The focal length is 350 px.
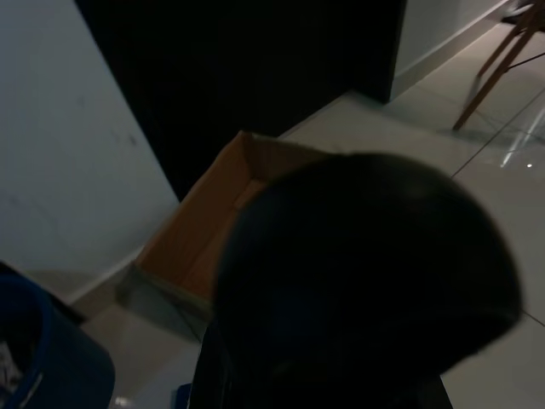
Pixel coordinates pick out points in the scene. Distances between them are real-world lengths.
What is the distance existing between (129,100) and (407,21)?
0.84 metres

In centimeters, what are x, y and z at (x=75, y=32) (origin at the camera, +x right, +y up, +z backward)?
(-28.6, 24.2, -50.3)

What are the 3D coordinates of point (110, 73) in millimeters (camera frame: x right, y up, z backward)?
(-265, 206, -566)

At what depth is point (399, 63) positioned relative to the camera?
110.4 cm

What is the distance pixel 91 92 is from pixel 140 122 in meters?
0.10

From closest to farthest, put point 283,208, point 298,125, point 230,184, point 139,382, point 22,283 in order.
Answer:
point 283,208
point 22,283
point 139,382
point 230,184
point 298,125

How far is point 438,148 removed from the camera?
3.384 ft

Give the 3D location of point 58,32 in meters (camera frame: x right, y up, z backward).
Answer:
(-0.302, 0.235, -0.490)

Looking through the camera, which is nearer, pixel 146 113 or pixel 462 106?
pixel 146 113

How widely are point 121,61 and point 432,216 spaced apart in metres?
0.61

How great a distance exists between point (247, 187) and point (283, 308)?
917 millimetres

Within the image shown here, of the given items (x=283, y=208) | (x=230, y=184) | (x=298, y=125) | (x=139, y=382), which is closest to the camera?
(x=283, y=208)

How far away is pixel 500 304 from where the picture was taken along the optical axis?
9.7 cm

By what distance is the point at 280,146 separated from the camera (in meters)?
0.86

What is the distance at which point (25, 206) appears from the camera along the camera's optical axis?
0.59m

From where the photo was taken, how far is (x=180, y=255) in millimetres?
822

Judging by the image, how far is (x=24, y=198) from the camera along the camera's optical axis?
58.2 centimetres

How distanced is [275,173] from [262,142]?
9.7cm

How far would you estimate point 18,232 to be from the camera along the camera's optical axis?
605 millimetres

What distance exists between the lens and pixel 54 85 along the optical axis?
0.52 m

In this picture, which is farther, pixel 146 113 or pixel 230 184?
pixel 230 184

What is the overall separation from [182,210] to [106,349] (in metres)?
0.36

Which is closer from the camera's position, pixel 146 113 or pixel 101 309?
pixel 146 113
